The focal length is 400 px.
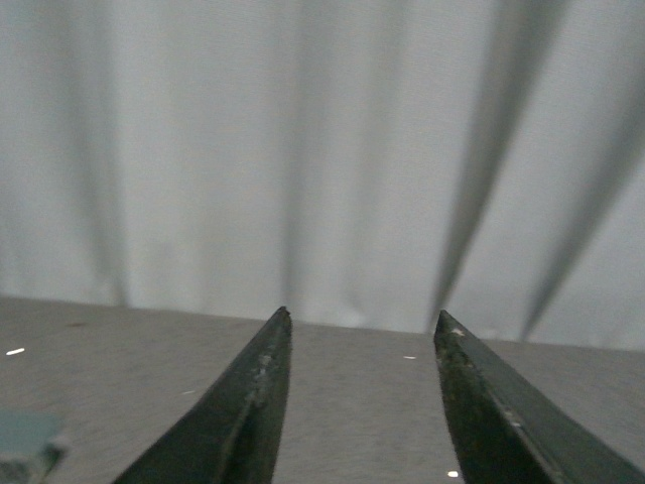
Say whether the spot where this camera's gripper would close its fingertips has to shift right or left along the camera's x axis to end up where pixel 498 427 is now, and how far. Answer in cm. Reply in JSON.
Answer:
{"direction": "right", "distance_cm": 2.0}

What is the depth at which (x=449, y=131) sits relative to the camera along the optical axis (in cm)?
38.2

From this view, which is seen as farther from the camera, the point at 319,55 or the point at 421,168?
the point at 421,168

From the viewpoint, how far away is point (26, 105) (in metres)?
0.39

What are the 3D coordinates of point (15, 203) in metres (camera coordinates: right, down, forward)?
(-0.338, -0.050, 0.440)

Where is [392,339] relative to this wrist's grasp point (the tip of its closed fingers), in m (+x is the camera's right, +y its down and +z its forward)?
(0.077, 0.094, 0.397)

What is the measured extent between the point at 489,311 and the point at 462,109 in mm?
269

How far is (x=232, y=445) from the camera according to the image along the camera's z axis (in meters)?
0.06

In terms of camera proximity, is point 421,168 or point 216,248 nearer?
point 421,168

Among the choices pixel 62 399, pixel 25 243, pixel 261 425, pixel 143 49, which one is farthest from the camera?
pixel 25 243

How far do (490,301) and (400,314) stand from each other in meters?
0.12

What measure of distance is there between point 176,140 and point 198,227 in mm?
98

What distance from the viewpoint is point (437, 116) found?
0.37 metres

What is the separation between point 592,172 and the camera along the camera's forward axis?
1.357ft

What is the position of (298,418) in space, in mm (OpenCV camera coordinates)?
(-23, 169, 396)

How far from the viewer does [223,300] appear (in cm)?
50.5

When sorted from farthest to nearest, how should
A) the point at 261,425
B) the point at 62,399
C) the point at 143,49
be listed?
the point at 62,399 → the point at 143,49 → the point at 261,425

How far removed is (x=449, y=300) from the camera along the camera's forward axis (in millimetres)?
500

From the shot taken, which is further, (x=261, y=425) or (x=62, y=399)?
(x=62, y=399)

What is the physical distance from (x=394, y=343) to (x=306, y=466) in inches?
7.40

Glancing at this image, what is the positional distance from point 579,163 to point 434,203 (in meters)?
0.16

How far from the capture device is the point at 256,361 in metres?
0.08

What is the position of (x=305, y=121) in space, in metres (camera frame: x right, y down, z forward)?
(-0.016, -0.122, 0.389)

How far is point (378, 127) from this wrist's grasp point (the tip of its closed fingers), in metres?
0.32

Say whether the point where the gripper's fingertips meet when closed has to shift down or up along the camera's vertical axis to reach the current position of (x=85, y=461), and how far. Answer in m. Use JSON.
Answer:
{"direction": "down", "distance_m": 0.167}

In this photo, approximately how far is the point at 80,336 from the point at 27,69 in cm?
28.5

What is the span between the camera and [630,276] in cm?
47.6
